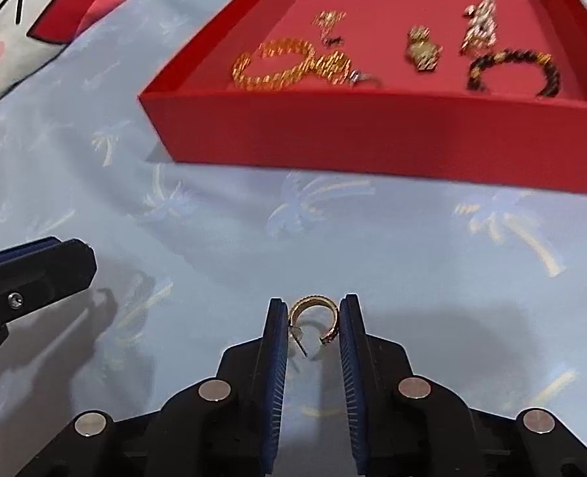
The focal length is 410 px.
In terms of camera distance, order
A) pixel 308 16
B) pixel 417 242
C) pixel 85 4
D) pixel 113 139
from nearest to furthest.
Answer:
1. pixel 417 242
2. pixel 113 139
3. pixel 308 16
4. pixel 85 4

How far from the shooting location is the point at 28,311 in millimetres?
108

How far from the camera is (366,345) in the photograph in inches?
3.81

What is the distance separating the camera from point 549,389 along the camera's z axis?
0.111 metres

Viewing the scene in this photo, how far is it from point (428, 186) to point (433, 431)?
130 mm

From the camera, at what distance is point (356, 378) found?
0.088 metres

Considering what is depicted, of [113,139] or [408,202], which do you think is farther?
[113,139]

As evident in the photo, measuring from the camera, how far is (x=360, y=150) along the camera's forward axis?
17.6cm

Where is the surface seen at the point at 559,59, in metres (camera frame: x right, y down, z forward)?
(0.177, -0.117, 0.209)

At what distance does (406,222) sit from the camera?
16.8 centimetres

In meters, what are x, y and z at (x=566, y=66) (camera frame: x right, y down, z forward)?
(0.177, -0.110, 0.204)

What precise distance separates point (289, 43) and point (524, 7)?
201 mm

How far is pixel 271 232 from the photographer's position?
0.598ft

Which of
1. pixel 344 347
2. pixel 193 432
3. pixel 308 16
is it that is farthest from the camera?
pixel 308 16

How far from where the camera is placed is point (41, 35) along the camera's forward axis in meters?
0.420

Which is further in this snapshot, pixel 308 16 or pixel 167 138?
pixel 308 16

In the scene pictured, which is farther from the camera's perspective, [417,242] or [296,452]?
[417,242]

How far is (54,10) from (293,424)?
22.26 inches

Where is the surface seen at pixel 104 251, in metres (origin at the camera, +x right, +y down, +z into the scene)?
(-0.101, 0.008, 0.200)

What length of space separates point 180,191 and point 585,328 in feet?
0.662

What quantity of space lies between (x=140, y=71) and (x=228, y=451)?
34.9cm

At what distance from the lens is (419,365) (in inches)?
5.14

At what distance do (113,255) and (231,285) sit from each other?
7.3cm
